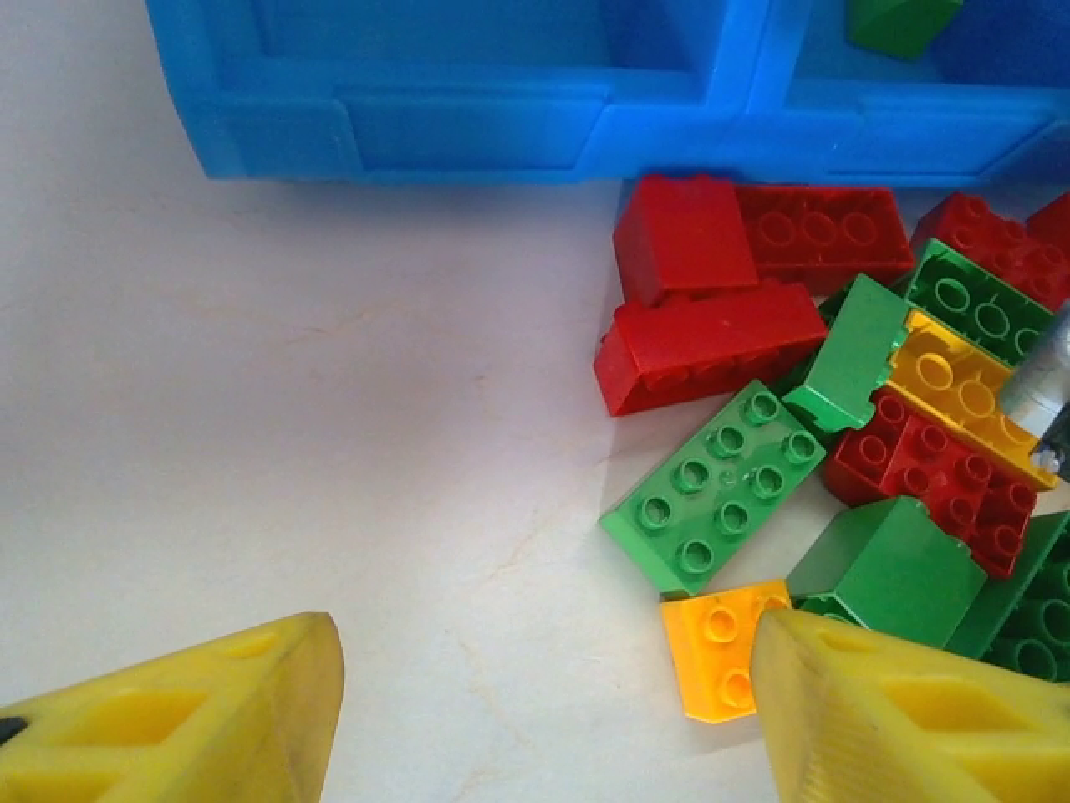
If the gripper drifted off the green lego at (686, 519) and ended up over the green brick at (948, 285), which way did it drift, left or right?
right
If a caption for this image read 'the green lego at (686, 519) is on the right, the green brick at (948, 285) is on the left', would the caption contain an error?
yes
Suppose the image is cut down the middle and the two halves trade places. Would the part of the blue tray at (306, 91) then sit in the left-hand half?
no
